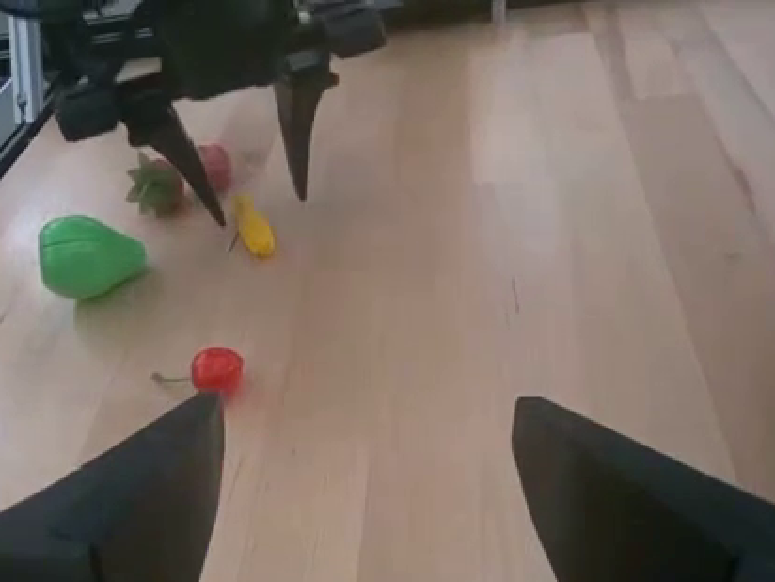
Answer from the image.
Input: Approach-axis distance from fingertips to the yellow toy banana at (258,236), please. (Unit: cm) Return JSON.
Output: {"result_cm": 27.0}
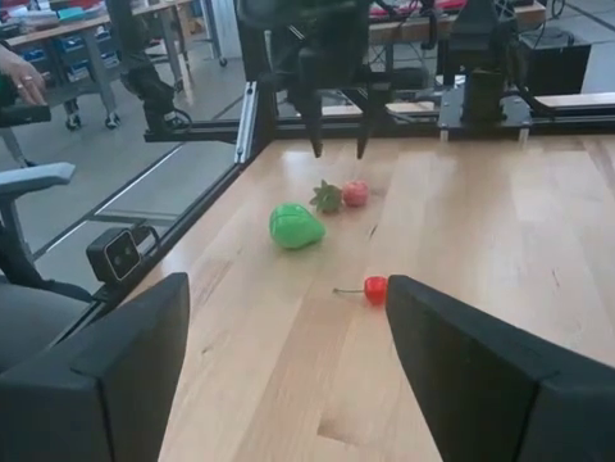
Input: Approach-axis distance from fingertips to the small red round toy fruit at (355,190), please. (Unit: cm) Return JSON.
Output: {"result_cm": 40.7}
